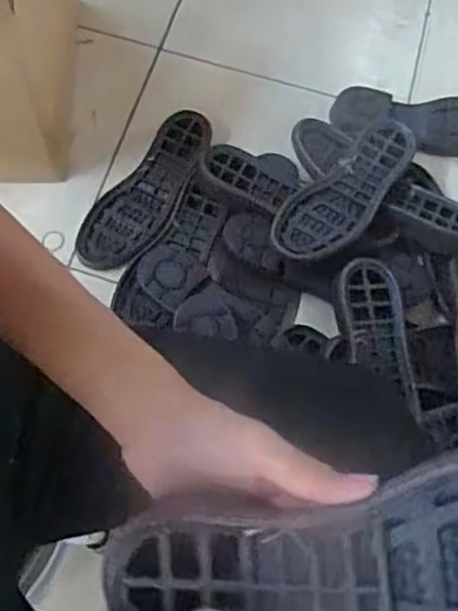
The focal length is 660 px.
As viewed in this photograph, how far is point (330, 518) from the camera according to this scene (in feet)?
1.122

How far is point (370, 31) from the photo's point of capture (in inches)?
43.30

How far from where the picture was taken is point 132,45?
1030 millimetres

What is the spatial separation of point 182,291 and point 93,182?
22.4 cm

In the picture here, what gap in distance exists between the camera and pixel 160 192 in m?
0.932

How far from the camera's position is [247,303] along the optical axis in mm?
879

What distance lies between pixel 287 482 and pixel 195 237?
0.608 meters

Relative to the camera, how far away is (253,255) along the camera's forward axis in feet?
2.904

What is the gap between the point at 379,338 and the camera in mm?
823

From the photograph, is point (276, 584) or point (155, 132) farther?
point (155, 132)

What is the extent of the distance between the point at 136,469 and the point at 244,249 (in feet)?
1.761

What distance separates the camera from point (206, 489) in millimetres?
377

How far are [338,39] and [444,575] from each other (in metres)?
0.938

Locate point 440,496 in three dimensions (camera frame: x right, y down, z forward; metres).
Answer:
(0.100, 0.089, 0.346)

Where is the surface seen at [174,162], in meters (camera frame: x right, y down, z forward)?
(-0.083, -0.212, 0.937)

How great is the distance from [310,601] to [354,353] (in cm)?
48.5

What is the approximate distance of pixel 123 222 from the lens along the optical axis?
93.7 centimetres

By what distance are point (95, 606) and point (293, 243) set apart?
1.589ft

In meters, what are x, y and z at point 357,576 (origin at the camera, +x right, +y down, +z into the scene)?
(0.059, 0.128, 0.346)
